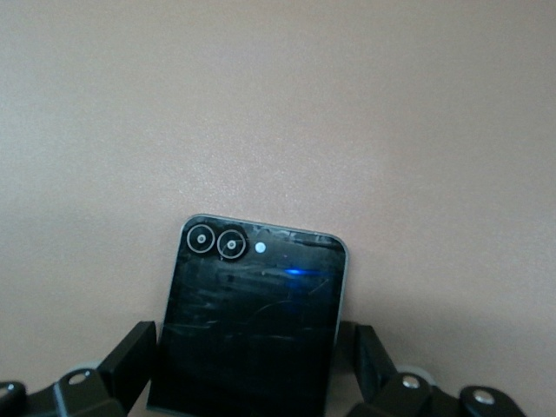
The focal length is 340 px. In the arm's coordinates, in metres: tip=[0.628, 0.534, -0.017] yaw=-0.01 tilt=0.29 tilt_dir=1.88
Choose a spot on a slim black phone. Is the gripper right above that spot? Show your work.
Slim black phone: at (252, 321)
Going straight down, the gripper lands at: (258, 332)
Offset right in the image ≈ 0.002 m
Offset up in the image ≈ 0.010 m
Image right, in the arm's axes = (cos(yaw), sin(yaw)) = (cos(-0.01), sin(-0.01)) = (1.000, -0.010)
Image up, in the arm's axes = (-sin(yaw), cos(yaw)) = (0.010, 1.000)
Move = offset right × image right + offset up × image up = 0.002 × (1.000, -0.010) + 0.010 × (0.010, 1.000) = (0.002, 0.010) m
Goal = tip + move = (0.628, 0.534) + (0.002, 0.010) = (0.630, 0.544) m
Length of the move = √(0.002² + 0.010²) = 0.010 m
Lined up (within 0.02 m)? 0.010 < 0.02, so yes
